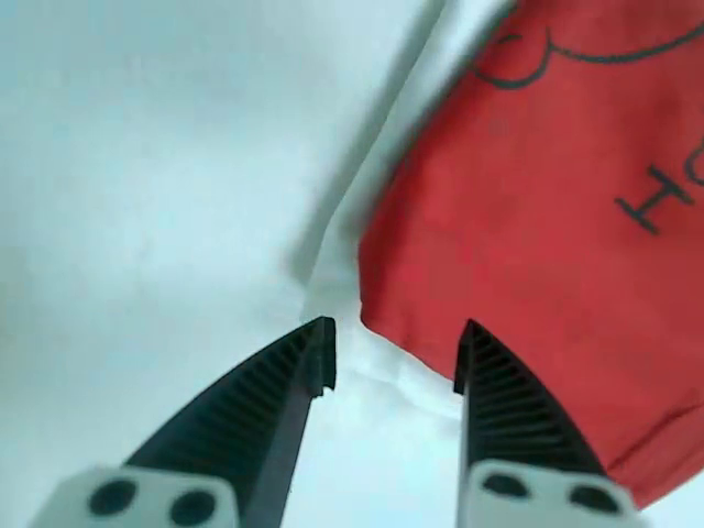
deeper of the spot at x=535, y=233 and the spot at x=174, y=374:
the spot at x=174, y=374
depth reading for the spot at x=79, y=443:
214 millimetres
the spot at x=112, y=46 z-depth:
170 millimetres
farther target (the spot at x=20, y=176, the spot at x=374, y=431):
the spot at x=374, y=431
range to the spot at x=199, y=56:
173 millimetres
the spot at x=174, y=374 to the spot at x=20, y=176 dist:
94 millimetres
